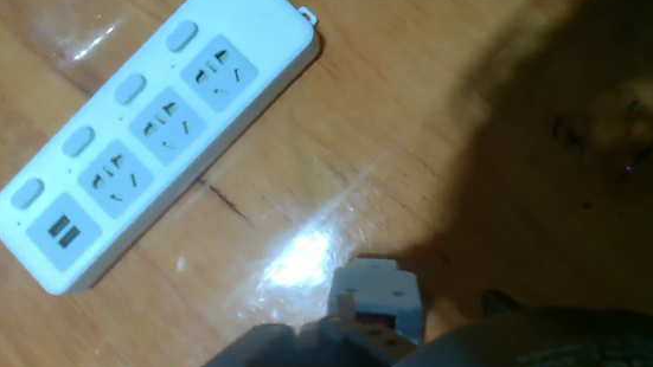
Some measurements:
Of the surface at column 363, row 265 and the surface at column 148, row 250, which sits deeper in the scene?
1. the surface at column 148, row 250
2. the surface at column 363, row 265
1.
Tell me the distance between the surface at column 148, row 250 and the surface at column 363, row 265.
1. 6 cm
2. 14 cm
2.
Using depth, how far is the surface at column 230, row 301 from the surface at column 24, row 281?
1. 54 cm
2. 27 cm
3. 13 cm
3.
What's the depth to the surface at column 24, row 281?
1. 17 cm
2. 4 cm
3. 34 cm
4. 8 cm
3.
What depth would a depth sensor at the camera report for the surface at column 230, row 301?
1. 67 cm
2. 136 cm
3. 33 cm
3.
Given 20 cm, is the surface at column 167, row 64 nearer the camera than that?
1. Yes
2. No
2.
